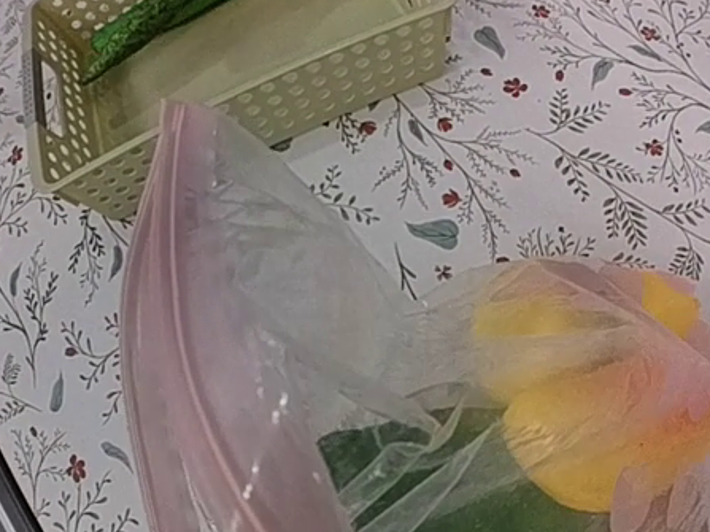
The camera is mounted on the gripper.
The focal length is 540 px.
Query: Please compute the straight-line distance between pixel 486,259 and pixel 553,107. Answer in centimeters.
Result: The distance is about 12.5 cm.
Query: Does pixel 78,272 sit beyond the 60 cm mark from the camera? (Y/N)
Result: N
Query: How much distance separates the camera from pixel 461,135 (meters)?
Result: Looks like 0.357 m.
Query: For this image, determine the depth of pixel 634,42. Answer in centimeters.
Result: About 36.0 cm.
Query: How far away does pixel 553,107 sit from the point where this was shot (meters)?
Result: The depth is 0.354 m.
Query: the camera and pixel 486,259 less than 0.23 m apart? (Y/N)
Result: N
